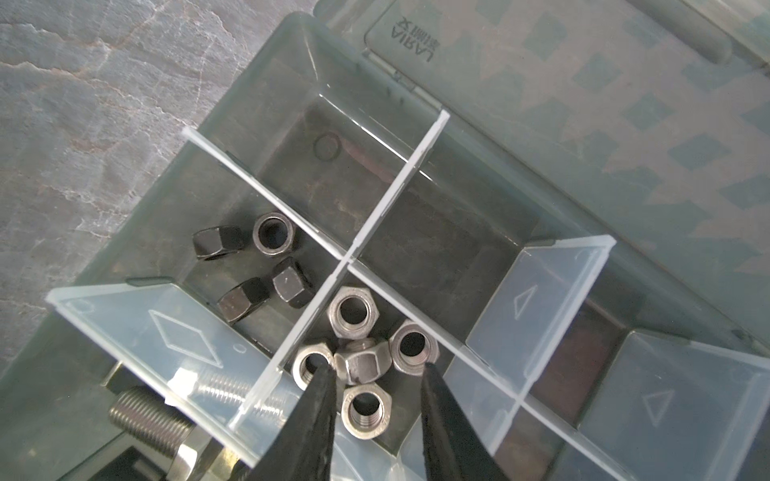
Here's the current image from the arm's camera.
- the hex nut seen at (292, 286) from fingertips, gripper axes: Left by 3.8 cm, up by 1.0 cm, forward by 3.9 cm
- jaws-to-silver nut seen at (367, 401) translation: Left by 0.4 cm, down by 4.7 cm, forward by 2.4 cm
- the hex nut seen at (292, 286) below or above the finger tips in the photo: Above
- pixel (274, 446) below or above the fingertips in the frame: Below
